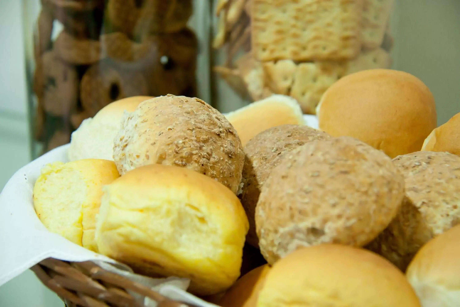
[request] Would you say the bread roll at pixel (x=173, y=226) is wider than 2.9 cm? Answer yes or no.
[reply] Yes
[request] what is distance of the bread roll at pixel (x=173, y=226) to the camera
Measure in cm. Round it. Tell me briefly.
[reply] That's 31 cm.
